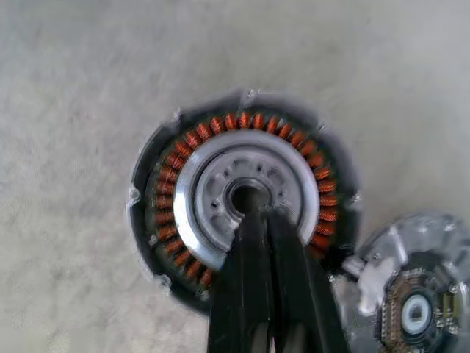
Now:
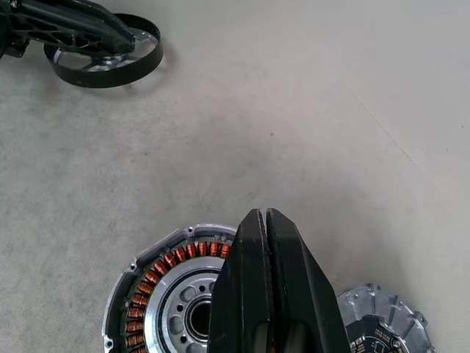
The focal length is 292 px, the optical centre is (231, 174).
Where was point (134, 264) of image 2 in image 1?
[177, 116]
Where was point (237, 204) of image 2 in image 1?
[303, 91]
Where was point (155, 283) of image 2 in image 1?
[195, 147]
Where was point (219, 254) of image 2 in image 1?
[278, 133]
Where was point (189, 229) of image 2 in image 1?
[249, 92]
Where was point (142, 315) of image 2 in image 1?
[175, 177]
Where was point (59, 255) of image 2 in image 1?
[89, 96]
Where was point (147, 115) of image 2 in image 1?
out of view
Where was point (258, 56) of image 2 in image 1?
out of view
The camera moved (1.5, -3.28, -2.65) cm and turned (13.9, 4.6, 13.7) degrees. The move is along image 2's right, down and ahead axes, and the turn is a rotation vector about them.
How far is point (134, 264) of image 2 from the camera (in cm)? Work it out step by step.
In image 1: (177, 116)
Lens distortion: small
Corrected for the turn = (177, 116) rotated by (-13.9, -4.6, -13.7) degrees = (149, 204)
Shift in y = 204 − 264 = -60 px
Pixels from centre = 204 − 174 = 30 px
Depth = (focal length × move down − pixels from centre × move ahead) / shift = (292 × (-3.28) − 30 × (-2.65)) / (-60) = (-957.76 − (-79.5)) / (-60) = -878.26 / (-60) = 14.6 cm
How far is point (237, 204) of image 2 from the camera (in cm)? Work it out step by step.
In image 1: (303, 91)
Lens distortion: small
Corrected for the turn = (303, 91) rotated by (-13.9, -4.6, -13.7) degrees = (264, 153)
Shift in y = 153 − 204 = -51 px
Pixels from centre = 153 − 174 = -21 px
Depth = (focal length × move down − pixels from centre × move ahead) / shift = (292 × (-3.28) − (-21) × (-2.65)) / (-51) = (-957.76 − 55.65) / (-51) = -1013.41 / (-51) = 19.9 cm
